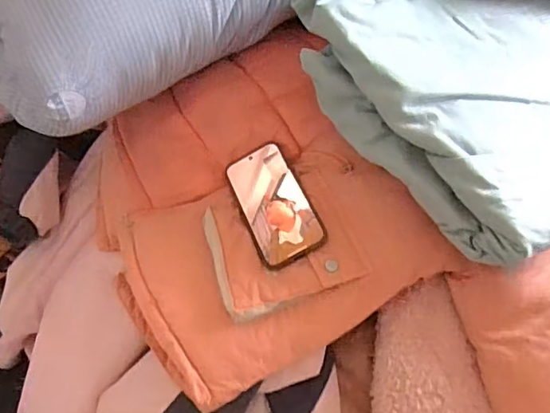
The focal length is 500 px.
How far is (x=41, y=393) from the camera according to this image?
0.57m

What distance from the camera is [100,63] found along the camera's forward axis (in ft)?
1.62

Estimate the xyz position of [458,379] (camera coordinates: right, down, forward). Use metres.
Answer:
(0.180, 0.170, 0.494)

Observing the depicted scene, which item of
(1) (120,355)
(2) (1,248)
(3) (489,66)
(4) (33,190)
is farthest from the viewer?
(2) (1,248)

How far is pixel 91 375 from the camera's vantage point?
566 millimetres

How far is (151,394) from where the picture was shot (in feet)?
1.75

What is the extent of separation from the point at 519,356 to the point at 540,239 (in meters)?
0.12

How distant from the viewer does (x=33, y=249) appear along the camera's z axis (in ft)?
2.40

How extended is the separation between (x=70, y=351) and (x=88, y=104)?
0.28 metres

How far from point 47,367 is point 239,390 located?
24.7 centimetres

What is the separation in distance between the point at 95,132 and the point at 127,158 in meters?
0.14

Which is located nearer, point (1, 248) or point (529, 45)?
point (529, 45)

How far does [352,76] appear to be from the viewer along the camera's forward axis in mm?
480

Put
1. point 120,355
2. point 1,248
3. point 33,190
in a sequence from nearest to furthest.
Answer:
point 120,355
point 33,190
point 1,248

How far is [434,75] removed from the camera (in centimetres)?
47.9

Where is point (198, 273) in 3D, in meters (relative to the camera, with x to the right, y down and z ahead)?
(-0.080, 0.069, 0.524)

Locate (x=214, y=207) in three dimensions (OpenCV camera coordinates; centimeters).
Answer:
(-6.7, 0.1, 56.0)

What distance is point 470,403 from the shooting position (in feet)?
1.60

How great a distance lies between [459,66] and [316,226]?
0.702 ft

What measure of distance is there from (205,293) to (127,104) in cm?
22.8

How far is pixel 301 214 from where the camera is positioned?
532 mm

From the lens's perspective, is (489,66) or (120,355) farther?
(120,355)

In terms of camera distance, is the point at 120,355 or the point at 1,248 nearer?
the point at 120,355
